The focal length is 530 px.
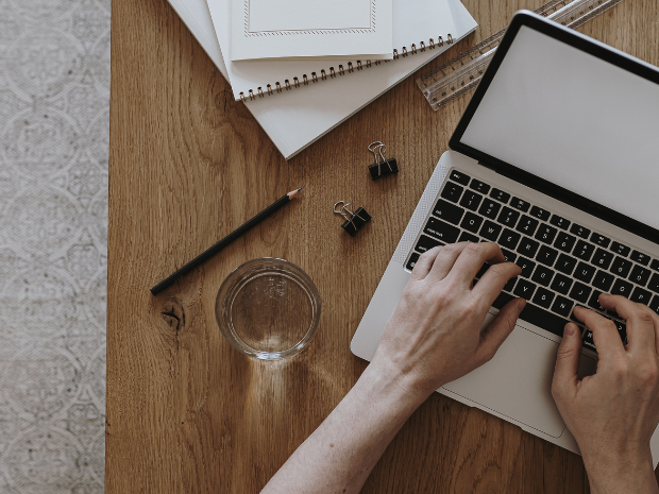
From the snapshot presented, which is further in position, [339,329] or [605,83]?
[339,329]

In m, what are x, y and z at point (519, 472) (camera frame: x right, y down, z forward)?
(0.26, 0.31, 0.74)

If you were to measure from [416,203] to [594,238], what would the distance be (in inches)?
9.4

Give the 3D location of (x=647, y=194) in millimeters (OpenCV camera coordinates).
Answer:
(397, -65, 681)

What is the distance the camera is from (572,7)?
782 millimetres

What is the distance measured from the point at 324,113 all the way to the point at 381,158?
10 centimetres

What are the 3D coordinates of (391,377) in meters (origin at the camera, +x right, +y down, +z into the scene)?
(0.08, 0.17, 0.71)

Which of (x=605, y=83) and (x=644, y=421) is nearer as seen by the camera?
(x=605, y=83)

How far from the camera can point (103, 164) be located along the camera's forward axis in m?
1.38

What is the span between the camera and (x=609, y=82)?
561mm

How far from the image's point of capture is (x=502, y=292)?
0.73m

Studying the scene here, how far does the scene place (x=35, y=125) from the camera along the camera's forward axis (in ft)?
4.51

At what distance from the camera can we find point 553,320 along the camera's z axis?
2.39 ft

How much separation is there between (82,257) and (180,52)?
0.80m

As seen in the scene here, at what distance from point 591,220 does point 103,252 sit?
113 cm

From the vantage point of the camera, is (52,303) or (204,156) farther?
(52,303)

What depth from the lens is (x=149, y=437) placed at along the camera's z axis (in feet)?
2.44

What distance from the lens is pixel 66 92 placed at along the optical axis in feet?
4.55

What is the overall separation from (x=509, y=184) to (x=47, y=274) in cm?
117

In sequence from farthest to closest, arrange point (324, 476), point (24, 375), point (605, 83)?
1. point (24, 375)
2. point (324, 476)
3. point (605, 83)

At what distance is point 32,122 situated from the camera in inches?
54.1

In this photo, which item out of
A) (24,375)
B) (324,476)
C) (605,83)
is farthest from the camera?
(24,375)

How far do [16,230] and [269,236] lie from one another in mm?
935
